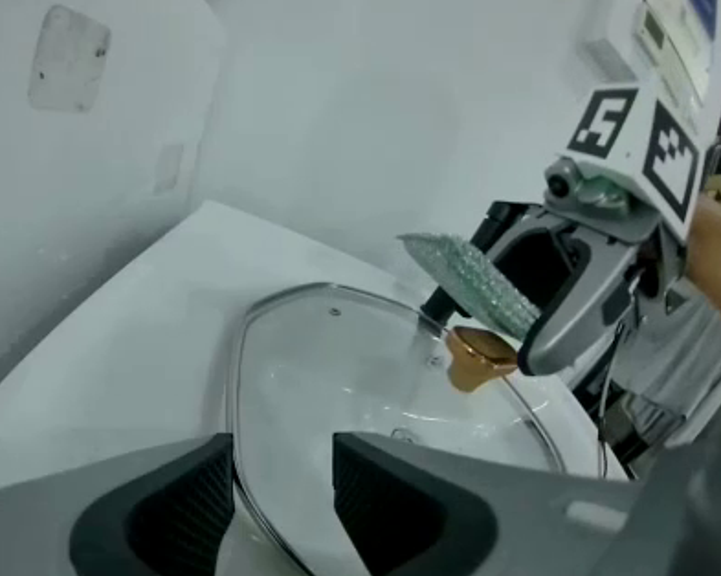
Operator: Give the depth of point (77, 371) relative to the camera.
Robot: 0.083m, roughly.
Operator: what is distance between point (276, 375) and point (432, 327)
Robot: 0.231m
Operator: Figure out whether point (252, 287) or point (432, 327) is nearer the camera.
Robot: That would be point (252, 287).
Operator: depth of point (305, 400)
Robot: Somewhere near 0.169m.
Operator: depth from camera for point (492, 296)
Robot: Somewhere near 0.158m.
